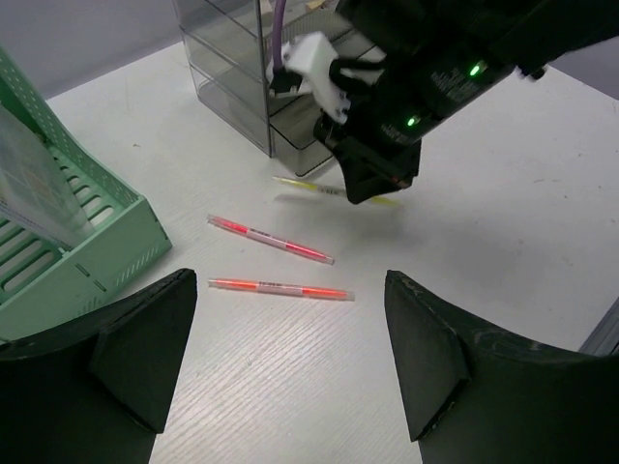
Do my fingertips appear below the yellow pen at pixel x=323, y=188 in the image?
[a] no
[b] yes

[b] yes

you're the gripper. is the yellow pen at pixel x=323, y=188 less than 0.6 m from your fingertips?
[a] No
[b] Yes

[b] Yes

